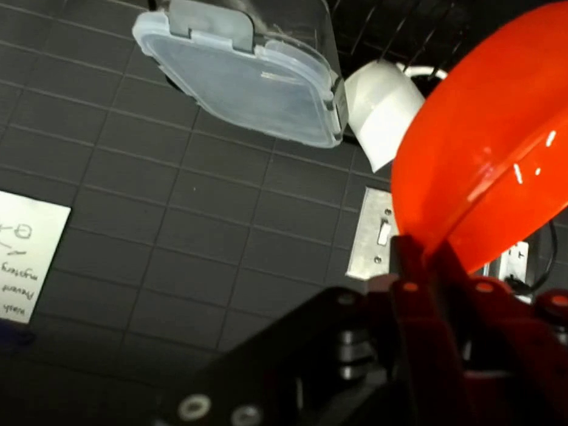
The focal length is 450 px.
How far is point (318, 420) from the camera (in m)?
0.109
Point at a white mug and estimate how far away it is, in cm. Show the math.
Position in the image: (383, 110)
Endpoints: (366, 155), (392, 64)
Size in pixels = √((392 - 366)² + (155 - 64)²) = 95 px
Actual size ≈ 9.5 cm
Depth = focal length × actual size / size in pixels = 450 × 9.5 / 95 = 45.0 cm
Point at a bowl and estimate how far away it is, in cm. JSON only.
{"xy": [517, 133], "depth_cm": 14.6}
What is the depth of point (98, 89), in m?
0.519
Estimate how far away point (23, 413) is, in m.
0.472
